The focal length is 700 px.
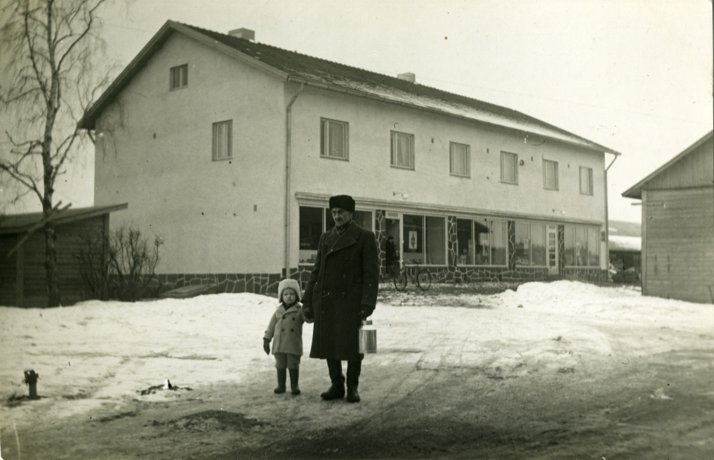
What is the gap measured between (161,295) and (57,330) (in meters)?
1.11

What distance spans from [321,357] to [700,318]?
7718 mm

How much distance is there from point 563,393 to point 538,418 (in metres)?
0.88

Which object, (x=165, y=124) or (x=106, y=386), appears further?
(x=165, y=124)

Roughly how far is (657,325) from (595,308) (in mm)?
1494

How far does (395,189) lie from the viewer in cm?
945

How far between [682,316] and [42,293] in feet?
30.5

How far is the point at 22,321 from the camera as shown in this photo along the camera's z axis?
6.02 m

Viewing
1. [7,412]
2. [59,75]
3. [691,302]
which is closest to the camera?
[7,412]

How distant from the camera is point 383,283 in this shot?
31.6 feet

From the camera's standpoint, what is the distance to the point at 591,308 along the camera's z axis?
11.7 metres

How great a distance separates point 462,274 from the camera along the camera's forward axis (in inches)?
576

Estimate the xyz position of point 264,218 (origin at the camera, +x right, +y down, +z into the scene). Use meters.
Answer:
(-1.08, -0.14, 8.08)

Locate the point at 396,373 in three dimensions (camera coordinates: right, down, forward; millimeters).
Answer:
(378, 1364, 6605)

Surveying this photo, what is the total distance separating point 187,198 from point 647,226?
26.9ft

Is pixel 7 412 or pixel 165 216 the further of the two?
pixel 165 216

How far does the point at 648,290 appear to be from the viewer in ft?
42.5

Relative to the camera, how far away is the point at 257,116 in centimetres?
831

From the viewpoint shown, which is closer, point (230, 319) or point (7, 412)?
point (7, 412)

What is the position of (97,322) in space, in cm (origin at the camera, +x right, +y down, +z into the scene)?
(-261, 93, 700)

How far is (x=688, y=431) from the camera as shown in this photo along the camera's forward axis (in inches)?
189

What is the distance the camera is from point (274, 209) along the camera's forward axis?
333 inches

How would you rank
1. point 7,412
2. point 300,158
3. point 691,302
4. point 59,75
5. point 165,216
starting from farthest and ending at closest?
point 691,302 > point 300,158 > point 165,216 > point 59,75 > point 7,412
